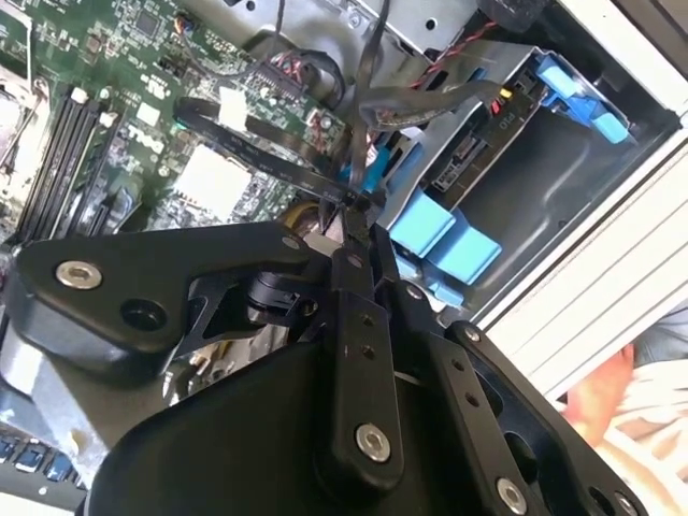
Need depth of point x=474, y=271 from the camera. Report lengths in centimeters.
~21.3 centimeters
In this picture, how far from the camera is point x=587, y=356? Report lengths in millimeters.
~464 millimeters
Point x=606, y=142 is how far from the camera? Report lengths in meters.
~0.204 meters
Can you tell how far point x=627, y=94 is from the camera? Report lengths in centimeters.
~16.8 centimeters
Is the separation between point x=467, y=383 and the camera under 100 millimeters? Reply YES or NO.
YES
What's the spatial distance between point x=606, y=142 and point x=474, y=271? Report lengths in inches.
~3.5 inches
